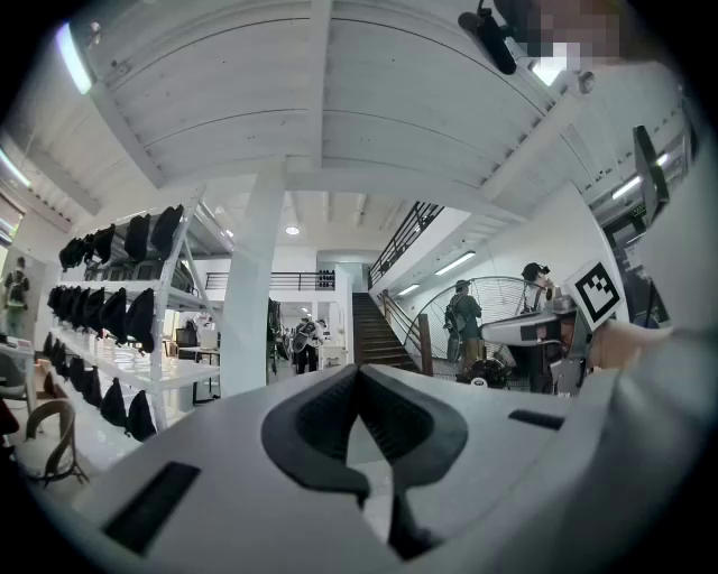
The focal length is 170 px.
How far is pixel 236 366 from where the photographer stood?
85.2cm

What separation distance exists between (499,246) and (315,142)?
3768 mm

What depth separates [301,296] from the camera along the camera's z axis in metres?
7.853

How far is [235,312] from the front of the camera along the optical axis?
940mm

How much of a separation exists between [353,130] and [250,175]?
106.0 centimetres

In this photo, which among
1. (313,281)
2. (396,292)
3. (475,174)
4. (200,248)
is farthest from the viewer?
(313,281)

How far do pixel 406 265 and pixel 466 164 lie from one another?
2969mm

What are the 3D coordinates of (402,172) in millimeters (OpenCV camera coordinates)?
(515, -1262, 1698)

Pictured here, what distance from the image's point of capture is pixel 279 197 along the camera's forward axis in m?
1.413

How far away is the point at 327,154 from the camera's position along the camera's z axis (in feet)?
4.846

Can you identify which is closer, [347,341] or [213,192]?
[213,192]

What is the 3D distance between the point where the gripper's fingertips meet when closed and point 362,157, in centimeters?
198.8

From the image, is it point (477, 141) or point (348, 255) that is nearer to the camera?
point (477, 141)

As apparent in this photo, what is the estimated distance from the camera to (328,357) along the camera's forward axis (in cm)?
321.1

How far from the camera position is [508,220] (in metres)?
2.394

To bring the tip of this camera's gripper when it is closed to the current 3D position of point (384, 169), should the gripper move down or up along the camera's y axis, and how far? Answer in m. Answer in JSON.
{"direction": "up", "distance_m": 1.287}

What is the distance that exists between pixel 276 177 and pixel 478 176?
2.380 meters

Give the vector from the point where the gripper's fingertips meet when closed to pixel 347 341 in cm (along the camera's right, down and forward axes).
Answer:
(-18.8, 103.8, 293.6)

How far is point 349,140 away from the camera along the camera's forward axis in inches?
53.10

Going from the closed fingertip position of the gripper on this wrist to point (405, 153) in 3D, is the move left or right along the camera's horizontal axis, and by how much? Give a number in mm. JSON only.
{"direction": "right", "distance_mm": 504}

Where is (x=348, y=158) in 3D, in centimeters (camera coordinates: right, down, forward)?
(-9.0, -130.6, 155.0)

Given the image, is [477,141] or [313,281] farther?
[313,281]

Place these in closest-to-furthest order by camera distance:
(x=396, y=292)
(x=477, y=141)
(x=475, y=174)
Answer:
(x=477, y=141), (x=475, y=174), (x=396, y=292)

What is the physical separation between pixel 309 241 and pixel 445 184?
7.634m

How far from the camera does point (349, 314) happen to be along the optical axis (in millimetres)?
3196

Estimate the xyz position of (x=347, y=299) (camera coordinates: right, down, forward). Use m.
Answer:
(-0.189, 0.335, 3.274)

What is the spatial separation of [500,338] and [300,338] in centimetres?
414.2
